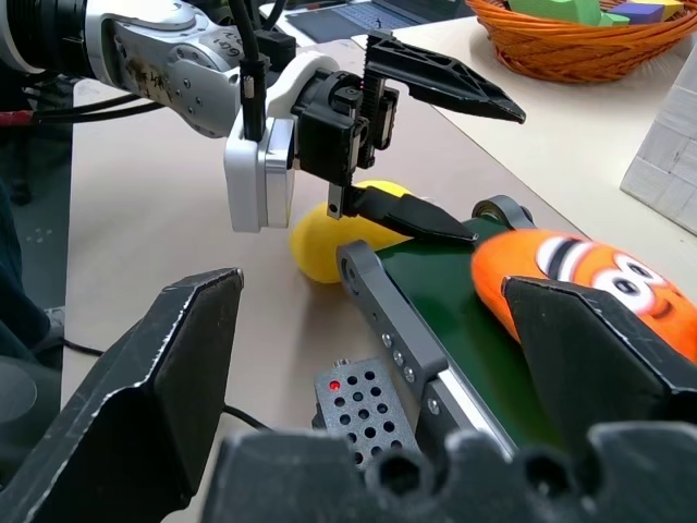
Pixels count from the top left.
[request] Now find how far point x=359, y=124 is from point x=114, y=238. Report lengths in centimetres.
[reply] 23.1 centimetres
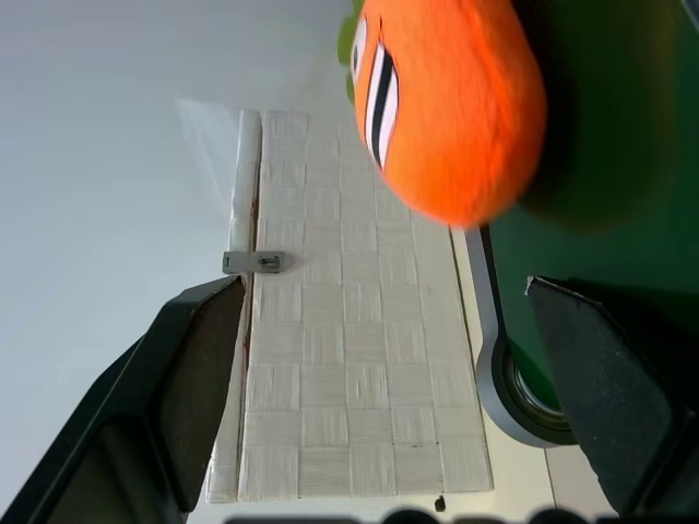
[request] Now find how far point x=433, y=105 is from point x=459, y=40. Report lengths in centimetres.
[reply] 1.4 centimetres
